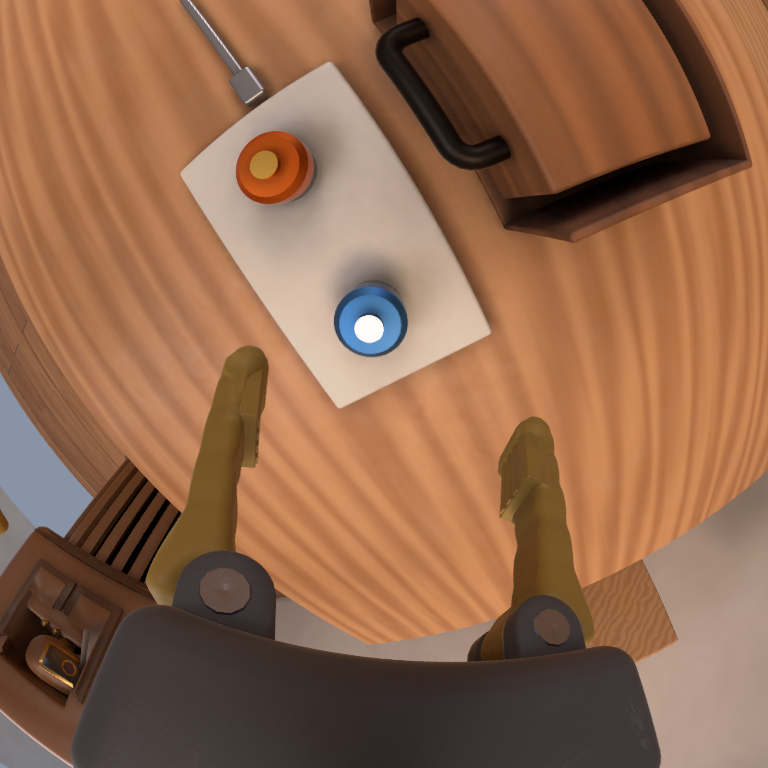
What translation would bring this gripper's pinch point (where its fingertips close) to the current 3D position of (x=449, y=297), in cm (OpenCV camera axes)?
(4.0, -6.9, 8.3)

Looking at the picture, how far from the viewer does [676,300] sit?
215 mm

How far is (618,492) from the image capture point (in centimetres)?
32.0

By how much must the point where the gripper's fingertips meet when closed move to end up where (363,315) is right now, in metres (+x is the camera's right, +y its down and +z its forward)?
(-0.015, -0.049, 0.052)

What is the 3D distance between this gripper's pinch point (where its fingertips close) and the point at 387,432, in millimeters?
153

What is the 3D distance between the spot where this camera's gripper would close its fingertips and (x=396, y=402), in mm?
136

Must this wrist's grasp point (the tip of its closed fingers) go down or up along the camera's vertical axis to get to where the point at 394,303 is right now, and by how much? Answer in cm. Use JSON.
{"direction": "up", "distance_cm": 5.7}

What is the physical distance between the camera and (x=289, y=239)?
203 millimetres

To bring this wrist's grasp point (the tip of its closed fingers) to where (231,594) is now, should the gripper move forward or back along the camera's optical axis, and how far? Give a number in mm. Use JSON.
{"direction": "back", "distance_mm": 90}

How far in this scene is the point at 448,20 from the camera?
8.5 cm

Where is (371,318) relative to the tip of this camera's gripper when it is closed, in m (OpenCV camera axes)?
(-0.011, -0.047, 0.051)

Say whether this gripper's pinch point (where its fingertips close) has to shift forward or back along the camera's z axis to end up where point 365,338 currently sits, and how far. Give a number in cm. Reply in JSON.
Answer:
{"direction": "forward", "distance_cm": 5.7}

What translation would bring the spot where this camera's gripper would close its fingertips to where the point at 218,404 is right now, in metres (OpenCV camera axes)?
(-0.054, -0.005, -0.040)

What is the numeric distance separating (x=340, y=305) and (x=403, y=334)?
0.134 ft

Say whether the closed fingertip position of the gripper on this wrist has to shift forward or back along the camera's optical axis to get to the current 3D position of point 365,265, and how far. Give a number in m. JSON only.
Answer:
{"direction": "forward", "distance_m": 0.075}

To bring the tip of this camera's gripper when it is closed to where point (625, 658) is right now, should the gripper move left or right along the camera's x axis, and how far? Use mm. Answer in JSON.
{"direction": "right", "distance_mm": 39}

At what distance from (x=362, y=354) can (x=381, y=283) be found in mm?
45

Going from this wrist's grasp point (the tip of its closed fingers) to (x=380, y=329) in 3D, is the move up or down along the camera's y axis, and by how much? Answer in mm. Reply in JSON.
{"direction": "up", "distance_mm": 42}

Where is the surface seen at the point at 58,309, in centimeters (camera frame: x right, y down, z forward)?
(-34.3, -7.9, 23.7)

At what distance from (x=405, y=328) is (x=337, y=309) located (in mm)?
41
